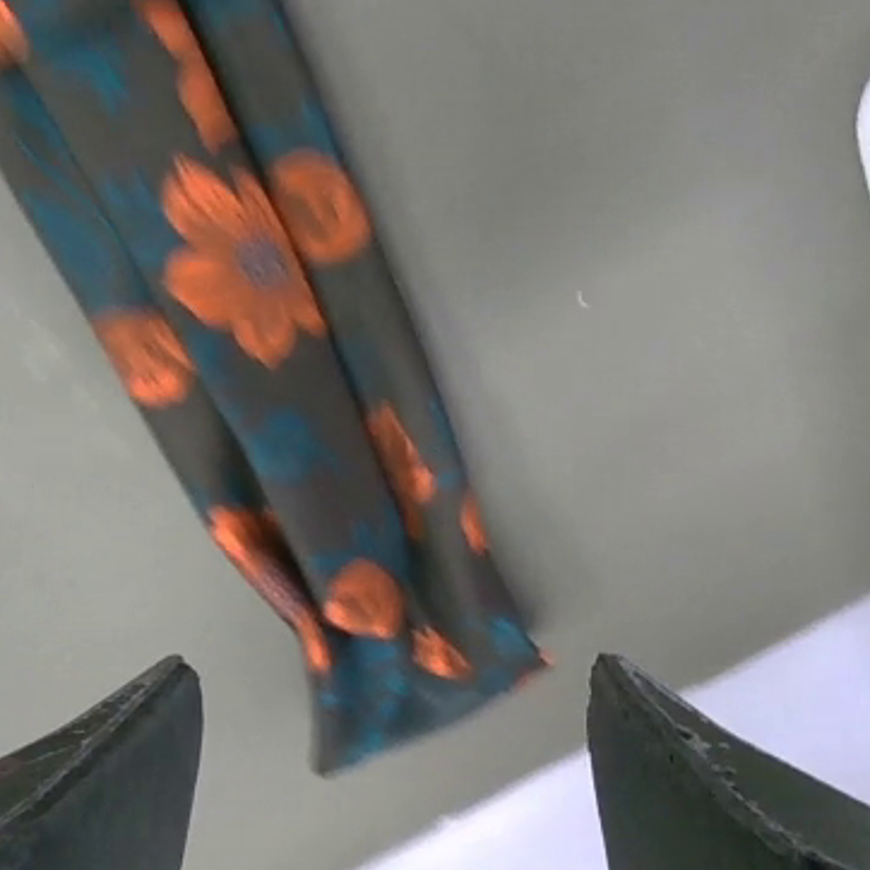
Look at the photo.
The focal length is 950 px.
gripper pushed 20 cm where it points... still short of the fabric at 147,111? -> No.
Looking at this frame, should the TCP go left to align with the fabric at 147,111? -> Yes.
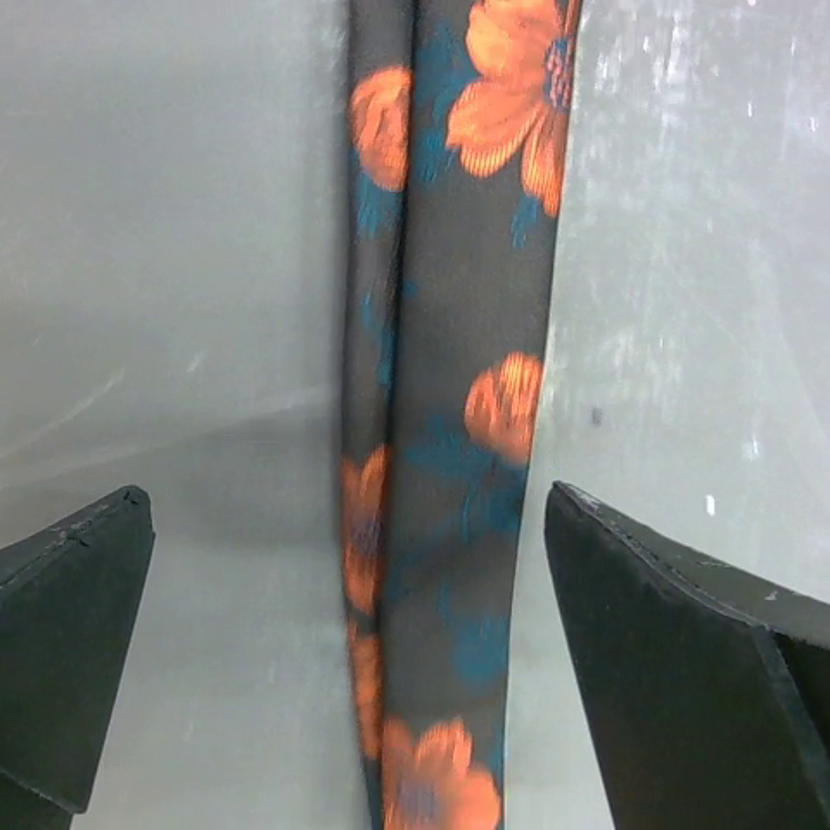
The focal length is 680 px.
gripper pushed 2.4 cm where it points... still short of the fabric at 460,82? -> Yes.
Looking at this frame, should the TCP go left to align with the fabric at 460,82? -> No.
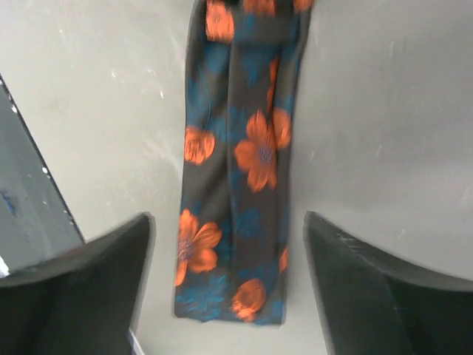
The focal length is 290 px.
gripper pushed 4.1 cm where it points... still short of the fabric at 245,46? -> Yes.
